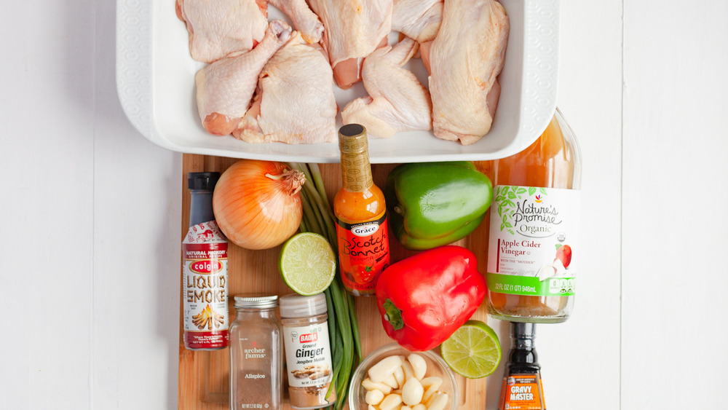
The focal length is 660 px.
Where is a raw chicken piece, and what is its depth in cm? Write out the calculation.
Location: (235, 81)
Edges: (203, 125), (282, 22)
Size in the image = √((282 - 203)² + (125 - 22)²) = 130 px
Physical size ≈ 12.3 cm
Depth = focal length × physical size / size in the image = 660 × 12.3 / 130 = 62.4 cm
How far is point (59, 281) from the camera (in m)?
0.68
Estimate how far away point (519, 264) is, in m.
0.62
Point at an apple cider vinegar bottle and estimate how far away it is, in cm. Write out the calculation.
Location: (536, 229)
Edges: (524, 321), (558, 108)
Size in the image = √((558 - 524)² + (321 - 108)²) = 216 px
Physical size ≈ 20.2 cm
Depth = focal length × physical size / size in the image = 660 × 20.2 / 216 = 61.7 cm
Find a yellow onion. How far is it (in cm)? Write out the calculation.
Location: (258, 203)
Edges: (223, 232), (299, 171)
Size in the image = √((299 - 223)² + (232 - 171)²) = 97 px
Physical size ≈ 9.1 cm
Depth = focal length × physical size / size in the image = 660 × 9.1 / 97 = 61.9 cm
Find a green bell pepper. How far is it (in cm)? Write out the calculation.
Location: (436, 202)
Edges: (389, 214), (492, 188)
Size in the image = √((492 - 389)² + (214 - 188)²) = 106 px
Physical size ≈ 10.0 cm
Depth = focal length × physical size / size in the image = 660 × 10.0 / 106 = 62.3 cm
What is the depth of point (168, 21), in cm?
61.7
